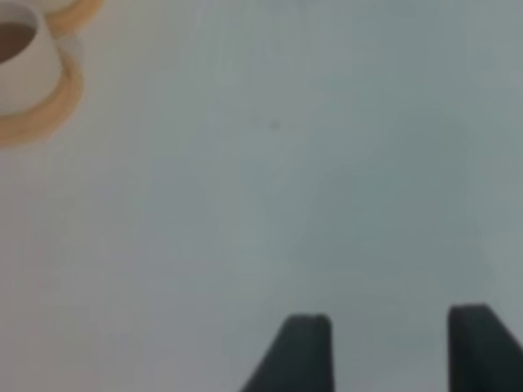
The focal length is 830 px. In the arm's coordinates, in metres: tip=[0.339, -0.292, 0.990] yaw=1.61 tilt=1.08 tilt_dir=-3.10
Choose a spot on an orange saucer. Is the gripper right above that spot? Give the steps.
Orange saucer: at (11, 120)
Where the gripper would land: below the picture
Offset right in the picture: about -0.175 m
Offset up in the picture: about 0.239 m
Picture right, in the arm's axes = (cos(yaw), sin(yaw)) = (cos(1.61), sin(1.61)) = (-0.039, 0.999)
Picture up, in the arm's axes = (-sin(yaw), cos(yaw)) = (-0.999, -0.039)
Move = offset right * picture right + offset up * picture up = -0.175 * (-0.039, 0.999) + 0.239 * (-0.999, -0.039) = (-0.232, -0.184) m
New position = tip + move = (0.339, -0.292) + (-0.232, -0.184) = (0.107, -0.476) m
Length of the move = sqrt((-0.232)^2 + (-0.184)^2) = 0.296 m
Lined up (within 0.02 m)? 0.296 >= 0.02, so no
